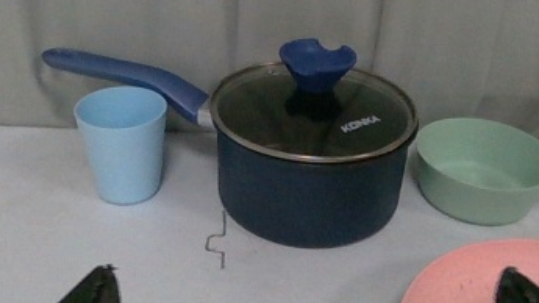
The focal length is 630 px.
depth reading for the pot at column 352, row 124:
48 centimetres
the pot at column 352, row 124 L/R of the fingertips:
Right
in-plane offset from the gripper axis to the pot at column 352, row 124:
Right by 8 centimetres; down by 16 centimetres
